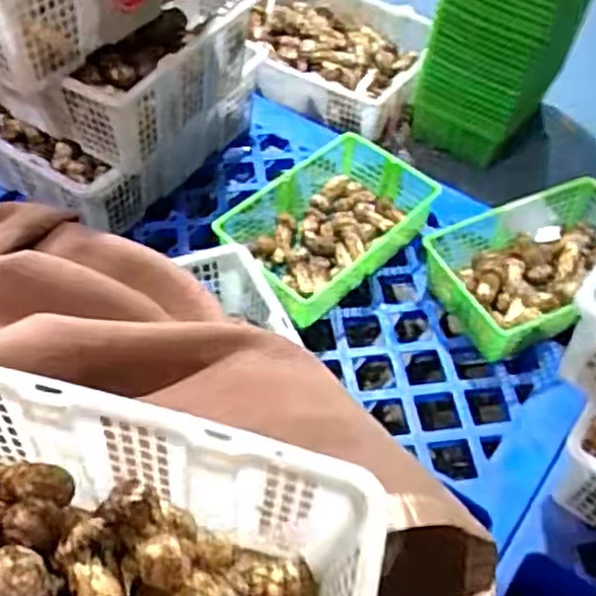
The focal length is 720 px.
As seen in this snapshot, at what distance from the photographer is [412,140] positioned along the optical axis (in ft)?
5.25

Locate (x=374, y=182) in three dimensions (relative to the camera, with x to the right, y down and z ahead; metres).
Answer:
(0.135, -0.203, 1.274)

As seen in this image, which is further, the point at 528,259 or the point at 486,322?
the point at 528,259

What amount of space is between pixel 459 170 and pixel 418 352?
25.20 inches

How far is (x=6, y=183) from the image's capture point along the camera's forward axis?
1290 millimetres

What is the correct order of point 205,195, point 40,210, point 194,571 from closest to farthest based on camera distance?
point 194,571 < point 40,210 < point 205,195

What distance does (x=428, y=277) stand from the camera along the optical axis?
3.965 feet

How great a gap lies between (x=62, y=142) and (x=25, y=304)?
460 mm

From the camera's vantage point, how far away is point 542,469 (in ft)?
3.21

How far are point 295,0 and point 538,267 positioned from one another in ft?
3.35

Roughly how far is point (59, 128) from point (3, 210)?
0.615ft

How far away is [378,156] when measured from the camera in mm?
1271

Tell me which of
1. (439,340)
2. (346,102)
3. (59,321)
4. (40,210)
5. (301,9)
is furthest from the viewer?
(301,9)

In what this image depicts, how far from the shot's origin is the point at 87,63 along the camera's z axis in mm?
1013

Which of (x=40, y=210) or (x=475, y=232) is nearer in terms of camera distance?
(x=40, y=210)

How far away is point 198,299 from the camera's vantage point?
0.93 meters

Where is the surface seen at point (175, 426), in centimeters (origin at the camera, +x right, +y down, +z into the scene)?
(-7.9, 8.2, 46.0)

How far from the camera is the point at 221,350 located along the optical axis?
83.1 centimetres

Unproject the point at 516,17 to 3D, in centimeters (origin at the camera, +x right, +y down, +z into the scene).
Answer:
(39.7, -51.0, 132.0)

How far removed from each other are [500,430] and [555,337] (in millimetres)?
179

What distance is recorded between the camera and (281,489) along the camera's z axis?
0.48 m

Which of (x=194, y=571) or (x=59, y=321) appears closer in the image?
(x=194, y=571)

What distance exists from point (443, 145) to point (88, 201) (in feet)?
2.79
